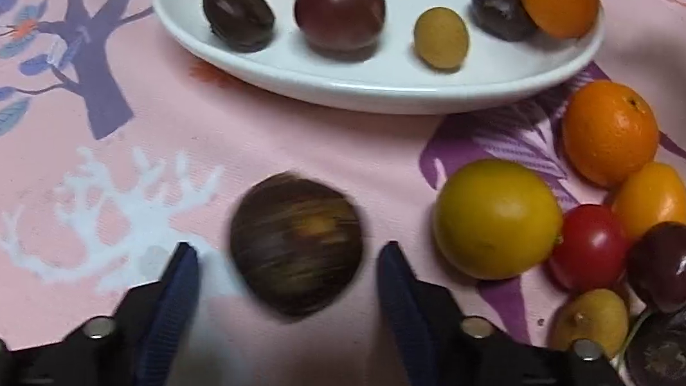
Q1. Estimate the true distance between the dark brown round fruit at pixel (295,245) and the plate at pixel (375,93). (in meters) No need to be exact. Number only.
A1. 0.05

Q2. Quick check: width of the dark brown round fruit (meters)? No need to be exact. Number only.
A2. 0.04

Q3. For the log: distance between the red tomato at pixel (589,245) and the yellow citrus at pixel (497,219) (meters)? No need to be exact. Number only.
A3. 0.04

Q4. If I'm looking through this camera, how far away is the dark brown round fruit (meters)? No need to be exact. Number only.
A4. 0.10

